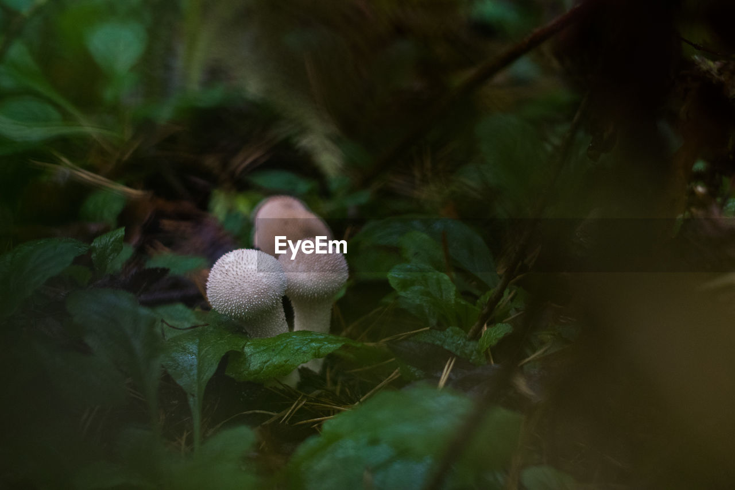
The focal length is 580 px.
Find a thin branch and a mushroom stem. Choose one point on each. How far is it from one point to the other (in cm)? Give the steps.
Thin branch: pixel (528, 228), depth ≈ 21.5 cm
Mushroom stem: pixel (312, 322), depth ≈ 26.3 cm
Gap in the image plane ≈ 9.4 cm
Depth gap = 26.3 − 21.5 = 4.8 cm
Straight-line distance = √(gap in the image plane² + depth gap²) = √(9.4² + 4.8²) = 10.6 cm
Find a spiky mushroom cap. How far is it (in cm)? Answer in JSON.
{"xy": [249, 290], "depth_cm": 22.6}
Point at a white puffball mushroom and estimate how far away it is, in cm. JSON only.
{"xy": [314, 290], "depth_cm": 24.6}
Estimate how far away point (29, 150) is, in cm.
32.4
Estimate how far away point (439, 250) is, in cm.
27.4
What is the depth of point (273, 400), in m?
0.223
